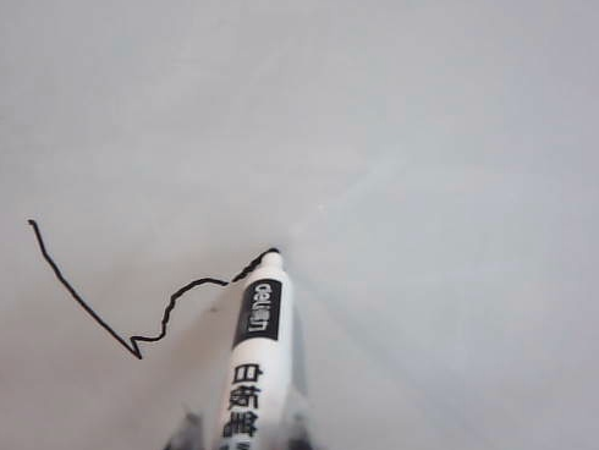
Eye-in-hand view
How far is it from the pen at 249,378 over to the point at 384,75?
Approximately 0.089 m.
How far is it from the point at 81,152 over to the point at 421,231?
Approximately 0.120 m.
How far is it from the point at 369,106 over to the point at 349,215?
Approximately 0.035 m.
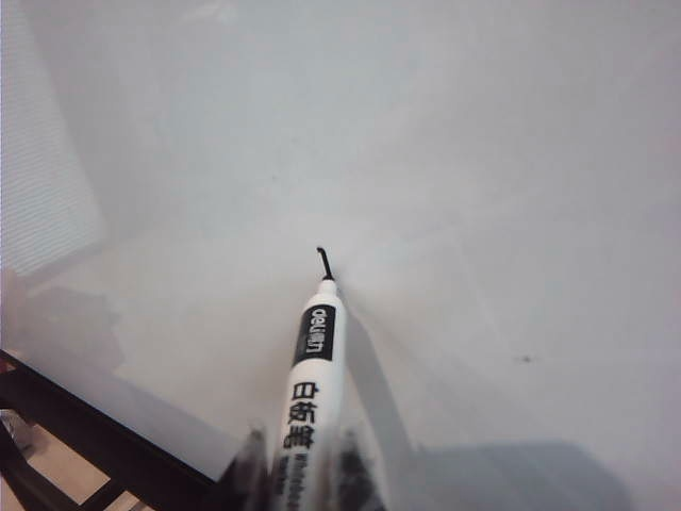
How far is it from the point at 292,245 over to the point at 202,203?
Approximately 0.050 m.
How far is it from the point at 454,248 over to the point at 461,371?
Approximately 0.048 m.
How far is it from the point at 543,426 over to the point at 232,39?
Approximately 0.164 m.
